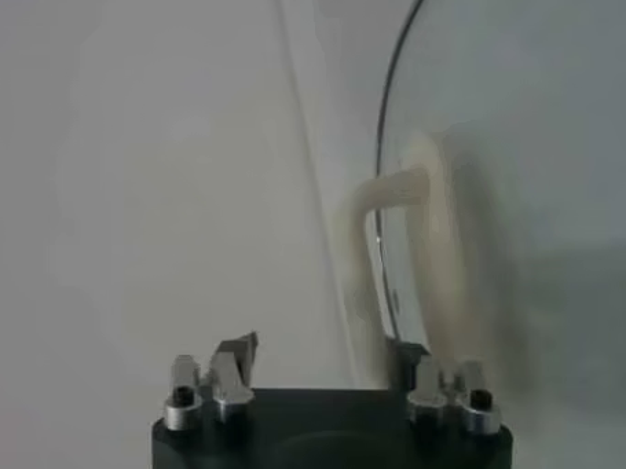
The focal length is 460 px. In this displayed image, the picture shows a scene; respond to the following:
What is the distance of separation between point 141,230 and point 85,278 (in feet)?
0.24

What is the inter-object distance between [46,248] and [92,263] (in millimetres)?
47

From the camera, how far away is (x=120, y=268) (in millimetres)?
447

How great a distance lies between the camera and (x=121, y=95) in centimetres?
43.4

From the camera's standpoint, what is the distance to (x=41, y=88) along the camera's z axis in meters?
0.43

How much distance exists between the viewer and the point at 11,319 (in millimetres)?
440

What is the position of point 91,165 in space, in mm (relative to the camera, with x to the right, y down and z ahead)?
(-216, -67, 436)

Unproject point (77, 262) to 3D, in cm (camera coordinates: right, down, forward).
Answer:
(-23.4, 2.7, 44.2)

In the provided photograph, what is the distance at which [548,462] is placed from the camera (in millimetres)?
222

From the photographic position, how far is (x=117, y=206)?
442mm

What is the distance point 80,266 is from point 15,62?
0.20 meters

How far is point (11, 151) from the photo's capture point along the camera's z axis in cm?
42.7

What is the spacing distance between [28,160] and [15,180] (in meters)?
0.02

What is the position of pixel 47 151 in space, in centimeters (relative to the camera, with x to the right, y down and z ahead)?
(-25.7, -8.0, 43.1)

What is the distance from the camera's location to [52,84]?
1.399 ft

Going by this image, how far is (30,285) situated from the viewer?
0.44m
